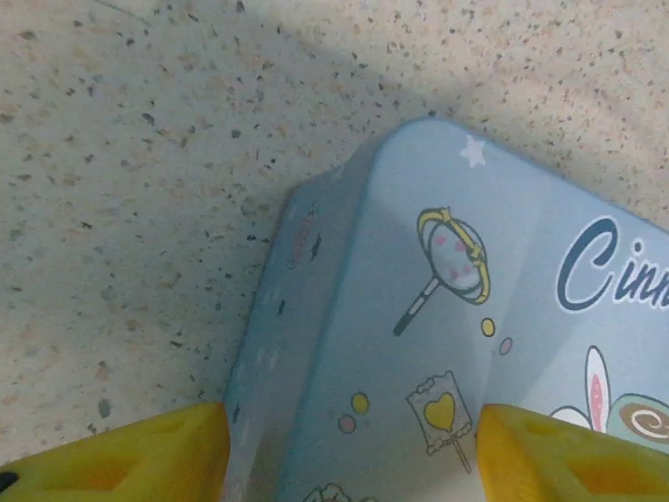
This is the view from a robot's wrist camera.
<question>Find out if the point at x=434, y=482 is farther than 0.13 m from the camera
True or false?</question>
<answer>False</answer>
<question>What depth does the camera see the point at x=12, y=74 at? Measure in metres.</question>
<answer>0.125</answer>
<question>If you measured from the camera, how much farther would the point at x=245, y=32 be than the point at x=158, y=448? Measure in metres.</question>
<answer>0.076</answer>
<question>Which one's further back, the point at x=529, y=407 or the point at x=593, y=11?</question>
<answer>point at x=593, y=11</answer>
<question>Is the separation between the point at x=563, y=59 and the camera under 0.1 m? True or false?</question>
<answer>False</answer>
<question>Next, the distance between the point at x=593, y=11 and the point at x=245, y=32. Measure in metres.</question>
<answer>0.158</answer>
